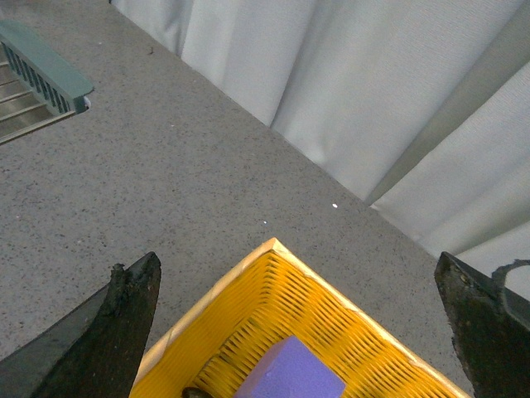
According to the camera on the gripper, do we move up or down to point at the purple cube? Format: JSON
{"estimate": "down"}
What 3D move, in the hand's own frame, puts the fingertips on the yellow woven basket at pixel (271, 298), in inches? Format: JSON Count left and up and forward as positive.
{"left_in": 0.1, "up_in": -7.5, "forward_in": 6.7}
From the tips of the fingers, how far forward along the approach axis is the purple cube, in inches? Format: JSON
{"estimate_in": 3.0}
